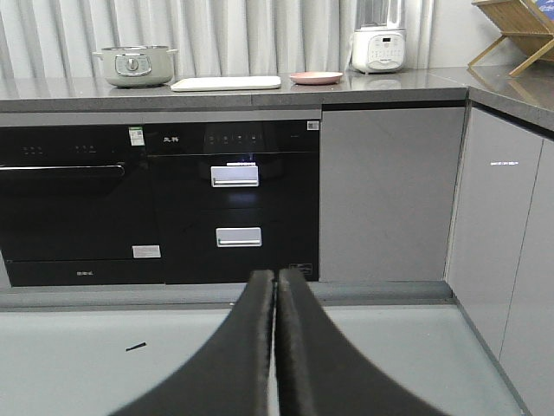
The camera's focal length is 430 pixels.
Input: how far the wooden rack at x=518, y=29 from the surface at x=176, y=296
Output: Around 1.67 m, point to point.
Input: What's the depth of the surface at x=176, y=296 in this frame?
Output: Its depth is about 1.69 m.
Input: How much further from the lens than the surface at x=537, y=218 is the wooden rack at x=518, y=29?
Output: Looks like 0.65 m.
Input: If I'm looking through this camera, how far away is the surface at x=81, y=302?
Output: Roughly 1.71 m from the viewpoint.
Input: How far does the camera sit from the surface at x=437, y=347?
Output: Roughly 1.43 m.
Input: Report the depth value at the surface at x=166, y=302.
Output: I'd estimate 1.70 m.
Input: What depth does the camera see the surface at x=357, y=243 at?
Output: Around 1.58 m.
